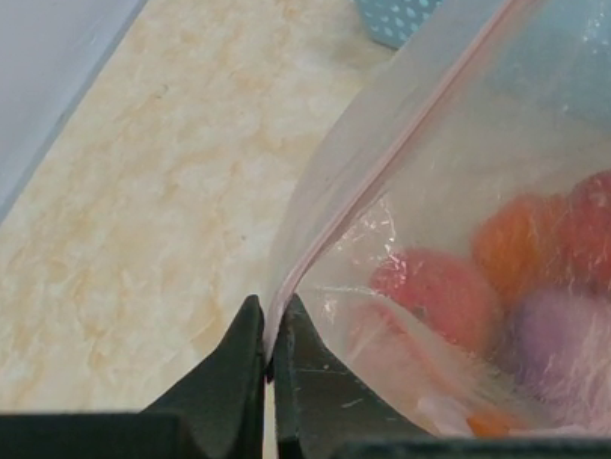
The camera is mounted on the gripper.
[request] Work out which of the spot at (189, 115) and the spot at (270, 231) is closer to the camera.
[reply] The spot at (270, 231).
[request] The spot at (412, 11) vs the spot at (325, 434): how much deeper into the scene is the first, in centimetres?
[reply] Around 39.6cm.
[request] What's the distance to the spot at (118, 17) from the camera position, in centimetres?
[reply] Around 68.2cm.
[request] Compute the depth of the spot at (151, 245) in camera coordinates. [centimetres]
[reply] Around 51.1cm.
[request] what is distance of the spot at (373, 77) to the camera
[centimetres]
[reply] Around 52.9cm.
